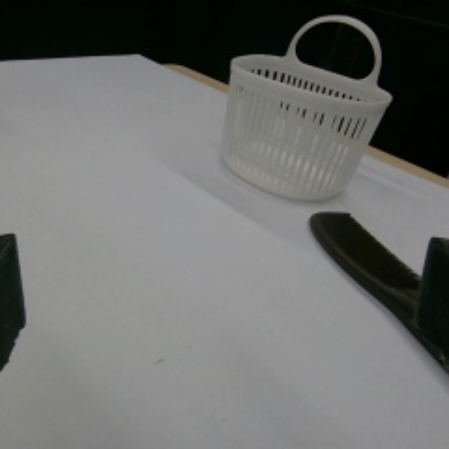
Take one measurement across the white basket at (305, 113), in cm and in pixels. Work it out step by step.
True size ≈ 12.7 cm
Opposite edges: (228, 96), (382, 115)
Size in the image = √((382 − 228)² + (115 − 96)²) = 155 px
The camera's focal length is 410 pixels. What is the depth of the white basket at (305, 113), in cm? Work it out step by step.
Distance = focal length × true size / size in the image = 410 × 12.7 / 155 = 33.6 cm
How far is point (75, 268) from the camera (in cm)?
25.2
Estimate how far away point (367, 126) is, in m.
0.324
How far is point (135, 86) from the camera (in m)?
0.568
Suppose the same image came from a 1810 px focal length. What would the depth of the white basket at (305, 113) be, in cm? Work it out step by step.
Distance = focal length × true size / size in the image = 1810 × 12.7 / 155 = 148.3 cm
